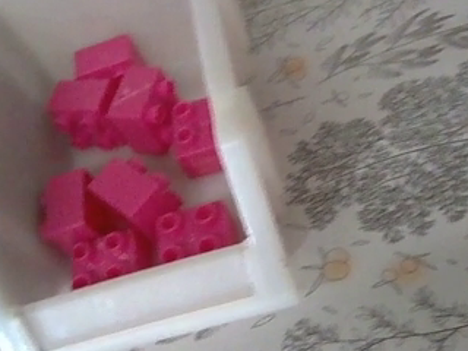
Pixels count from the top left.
Q: Which half, top or bottom, does the pink legos occupy after the frame is given a three-quarter turn anticlockwise?
A: top
Q: If the camera had to dodge the pink legos, which way should it dodge, right or left?
A: right
